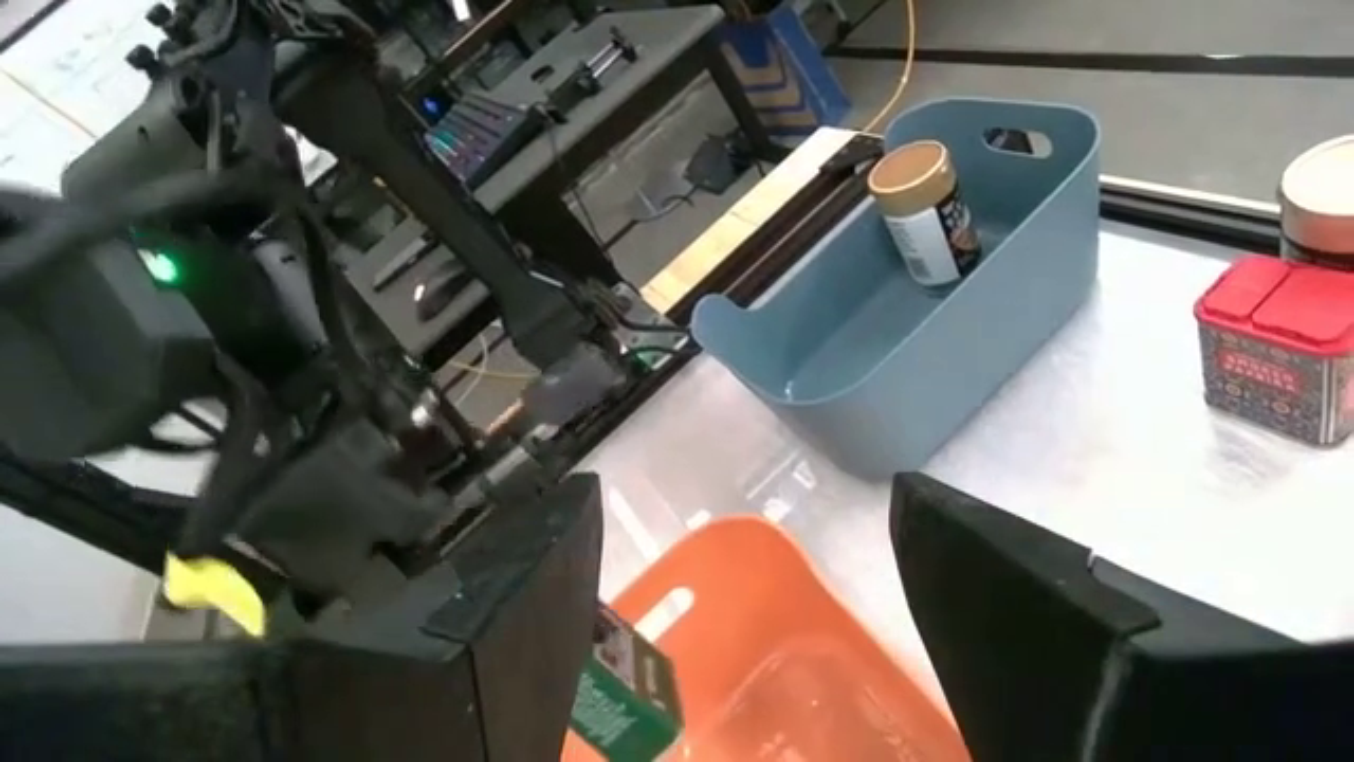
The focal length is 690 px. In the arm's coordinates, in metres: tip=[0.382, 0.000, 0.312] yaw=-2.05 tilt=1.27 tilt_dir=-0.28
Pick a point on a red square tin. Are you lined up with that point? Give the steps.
Red square tin: at (1276, 307)
Going straight down, the gripper lands: below the image
Offset right in the image ≈ 0.174 m
Offset up in the image ≈ 0.200 m
Image right, in the arm's axes = (cos(yaw), sin(yaw)) = (cos(-2.05), sin(-2.05)) = (-0.461, -0.887)
Image up, in the arm's axes = (-sin(yaw), cos(yaw)) = (0.887, -0.461)
Move = offset right × image right + offset up × image up = 0.174 × (-0.461, -0.887) + 0.200 × (0.887, -0.461) = (0.097, -0.247) m
New position = tip + move = (0.382, 0.000) + (0.097, -0.247) = (0.479, -0.247) m
Length of the move = √(0.097² + (-0.247)²) = 0.265 m
Lined up (within 0.02 m)? 0.265 ≥ 0.02, so no
